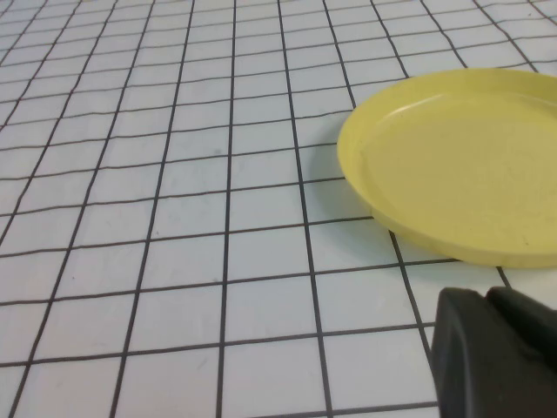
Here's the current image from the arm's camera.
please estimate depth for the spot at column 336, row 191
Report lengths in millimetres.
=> 336 mm
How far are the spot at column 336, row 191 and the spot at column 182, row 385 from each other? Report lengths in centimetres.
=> 15.4 cm
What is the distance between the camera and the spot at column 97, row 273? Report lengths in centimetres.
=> 31.0 cm
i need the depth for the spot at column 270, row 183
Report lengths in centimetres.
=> 35.1 cm
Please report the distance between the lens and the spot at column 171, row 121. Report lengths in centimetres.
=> 42.7 cm
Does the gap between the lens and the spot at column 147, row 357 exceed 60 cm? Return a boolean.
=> false
